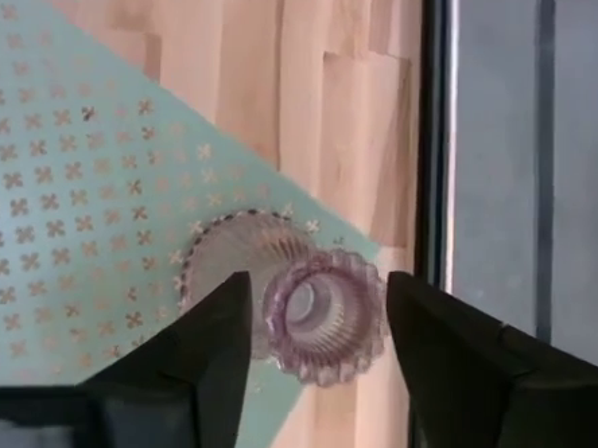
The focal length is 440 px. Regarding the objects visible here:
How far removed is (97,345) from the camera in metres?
0.184

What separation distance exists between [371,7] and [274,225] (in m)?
0.284

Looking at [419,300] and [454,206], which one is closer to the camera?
[419,300]

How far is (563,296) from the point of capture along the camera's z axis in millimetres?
1740

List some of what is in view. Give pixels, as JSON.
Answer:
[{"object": "ribbed pink glass holder", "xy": [322, 315]}]

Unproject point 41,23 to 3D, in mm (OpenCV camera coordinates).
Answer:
(-109, -85, 180)

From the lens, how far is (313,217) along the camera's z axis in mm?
220

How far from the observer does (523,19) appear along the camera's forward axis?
167.5 centimetres

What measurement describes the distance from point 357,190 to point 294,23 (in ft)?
0.494

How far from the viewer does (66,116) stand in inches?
7.18

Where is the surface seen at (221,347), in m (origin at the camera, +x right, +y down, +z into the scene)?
(-0.013, 0.020, 0.072)

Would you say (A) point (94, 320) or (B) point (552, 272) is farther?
(B) point (552, 272)

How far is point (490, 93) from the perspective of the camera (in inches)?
63.83

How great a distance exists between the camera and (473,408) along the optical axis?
0.229 feet

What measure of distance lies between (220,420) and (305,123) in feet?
1.038

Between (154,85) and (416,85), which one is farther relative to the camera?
(416,85)

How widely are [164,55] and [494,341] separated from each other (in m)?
0.324

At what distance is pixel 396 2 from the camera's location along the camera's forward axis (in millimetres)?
400
